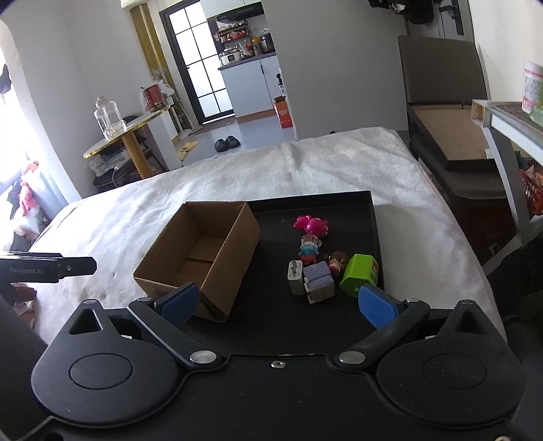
nearest to cam (point (310, 173)|point (317, 423)): point (317, 423)
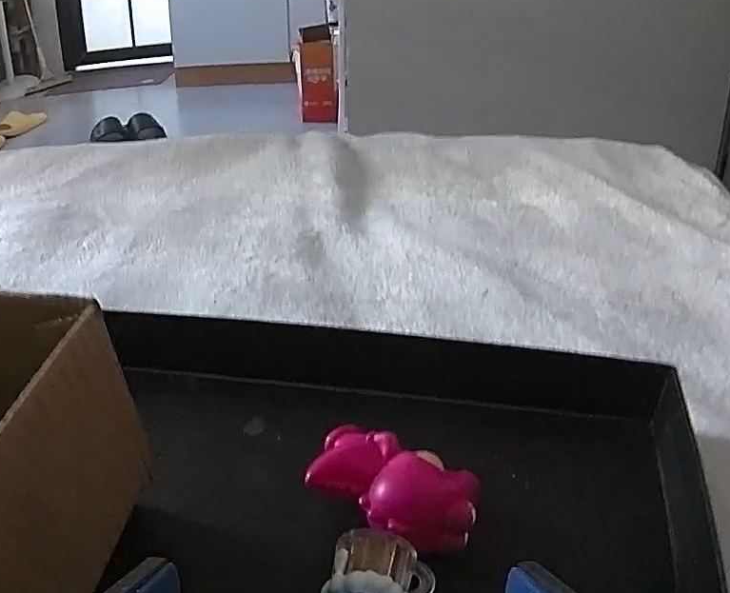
nearest to cam (point (28, 431)|point (576, 360)): point (28, 431)
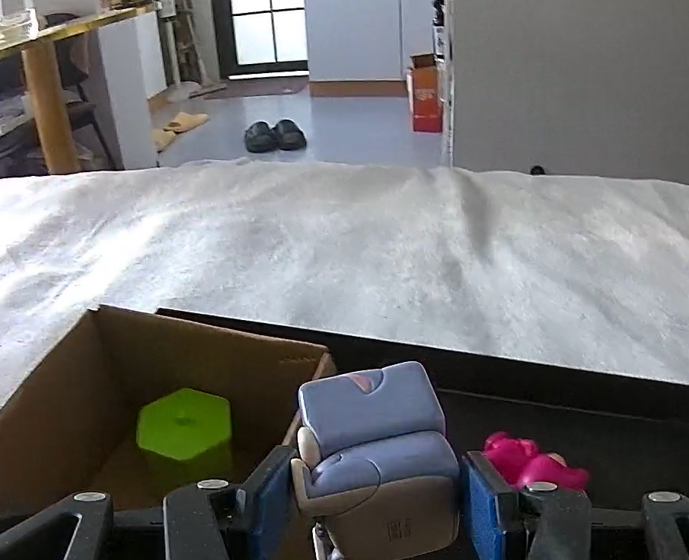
nearest to cam (point (196, 237)|point (467, 104)): point (196, 237)
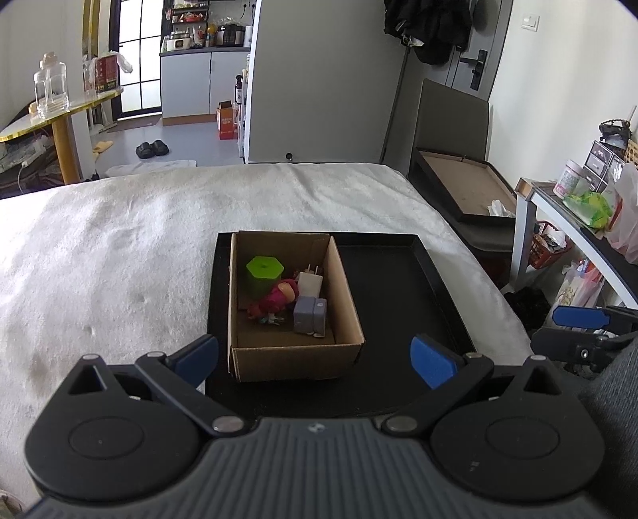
nearest to cam (point (130, 147)|point (484, 344)): point (484, 344)
